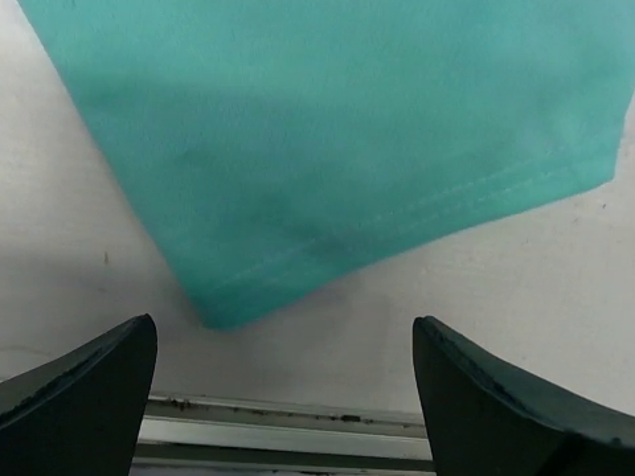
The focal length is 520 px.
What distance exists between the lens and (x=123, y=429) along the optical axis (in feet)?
0.39

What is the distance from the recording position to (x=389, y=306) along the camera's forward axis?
169mm

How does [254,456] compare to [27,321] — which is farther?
[254,456]

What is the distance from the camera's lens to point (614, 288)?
0.19m

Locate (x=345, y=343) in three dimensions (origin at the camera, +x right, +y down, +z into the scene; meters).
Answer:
(0.009, 0.034, 0.169)

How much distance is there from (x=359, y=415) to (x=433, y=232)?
0.230 ft

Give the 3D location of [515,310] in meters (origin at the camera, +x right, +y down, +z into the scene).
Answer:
(0.069, 0.025, 0.182)

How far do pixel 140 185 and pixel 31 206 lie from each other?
2.9 centimetres

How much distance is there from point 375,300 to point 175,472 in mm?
89

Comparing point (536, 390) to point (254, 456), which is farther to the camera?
point (254, 456)

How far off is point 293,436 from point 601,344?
121 mm

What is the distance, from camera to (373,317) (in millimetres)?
169

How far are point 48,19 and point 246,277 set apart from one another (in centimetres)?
8.2

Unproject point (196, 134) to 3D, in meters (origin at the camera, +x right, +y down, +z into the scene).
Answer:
(-0.032, -0.027, 0.137)

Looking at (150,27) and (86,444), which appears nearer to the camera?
(86,444)

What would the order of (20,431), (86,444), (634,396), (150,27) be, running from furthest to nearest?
1. (634,396)
2. (150,27)
3. (86,444)
4. (20,431)

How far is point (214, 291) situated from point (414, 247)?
0.06 meters

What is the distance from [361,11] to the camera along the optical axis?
0.454 feet

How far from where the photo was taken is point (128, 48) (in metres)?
0.13

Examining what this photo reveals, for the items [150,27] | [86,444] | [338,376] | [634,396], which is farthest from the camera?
[634,396]

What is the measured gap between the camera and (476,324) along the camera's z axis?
7.09 inches

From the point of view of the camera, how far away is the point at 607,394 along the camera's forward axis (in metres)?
0.21

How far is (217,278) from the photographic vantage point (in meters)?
0.15
